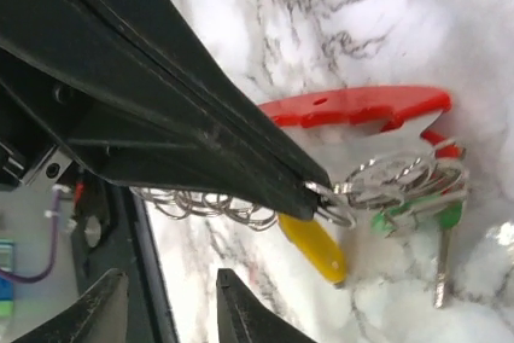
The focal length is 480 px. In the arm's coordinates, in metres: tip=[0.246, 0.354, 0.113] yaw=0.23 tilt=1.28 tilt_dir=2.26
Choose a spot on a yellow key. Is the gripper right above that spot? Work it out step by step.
Yellow key: pixel (305, 236)
Where the gripper would land: (367, 279)
Error right in the image ~ -0.007 m
Error up in the image ~ 0.018 m
Image right, in the arm's axes = (cos(yaw), sin(yaw)) = (cos(0.23), sin(0.23)) = (0.974, 0.228)
Image up, in the arm's axes = (-sin(yaw), cos(yaw)) = (-0.228, 0.974)
Move = error right * image right + error up * image up = -0.007 * (0.974, 0.228) + 0.018 * (-0.228, 0.974) = (-0.011, 0.016) m
Goal = tip + move = (0.246, 0.354) + (-0.011, 0.016) = (0.235, 0.370) m
Distance to move = sqrt((-0.011)**2 + 0.016**2) = 0.019 m
Lined up (within 0.02 m)? 0.019 < 0.02, so yes
